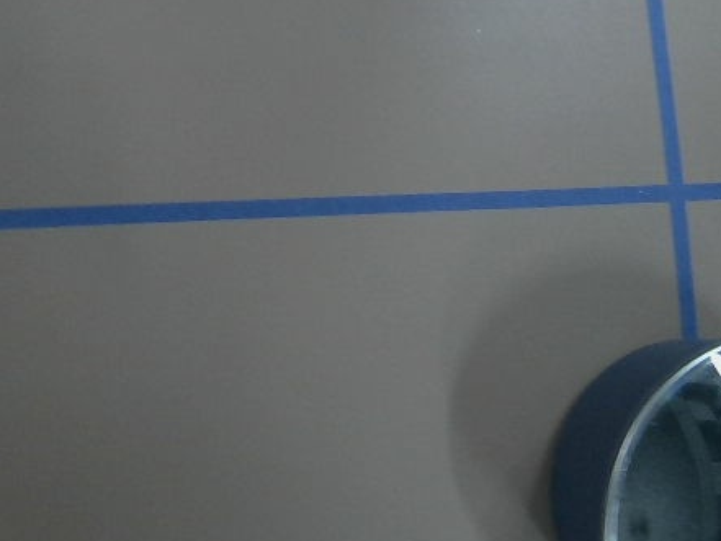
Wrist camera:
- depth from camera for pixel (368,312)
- 40.2 centimeters
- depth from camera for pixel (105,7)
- 39.6 centimeters
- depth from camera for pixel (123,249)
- 39.1 centimeters
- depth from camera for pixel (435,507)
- 40.0 centimeters
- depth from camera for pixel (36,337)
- 38.4 centimeters
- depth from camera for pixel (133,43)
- 39.7 centimeters
